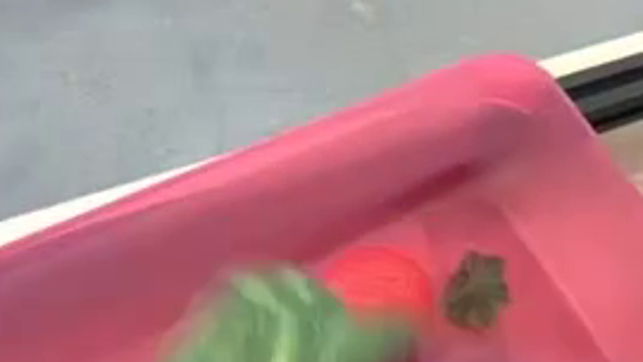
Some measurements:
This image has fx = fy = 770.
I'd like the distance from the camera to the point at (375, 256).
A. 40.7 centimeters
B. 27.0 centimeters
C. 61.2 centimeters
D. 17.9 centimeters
B. 27.0 centimeters
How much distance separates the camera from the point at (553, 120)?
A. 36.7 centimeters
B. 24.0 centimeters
B. 24.0 centimeters
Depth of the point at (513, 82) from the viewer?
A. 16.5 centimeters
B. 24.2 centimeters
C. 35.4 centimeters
B. 24.2 centimeters
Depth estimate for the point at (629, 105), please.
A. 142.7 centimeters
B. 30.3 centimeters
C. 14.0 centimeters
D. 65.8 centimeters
B. 30.3 centimeters
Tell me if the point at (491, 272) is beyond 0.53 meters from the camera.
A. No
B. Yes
A. No
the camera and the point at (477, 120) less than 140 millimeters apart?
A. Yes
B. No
B. No
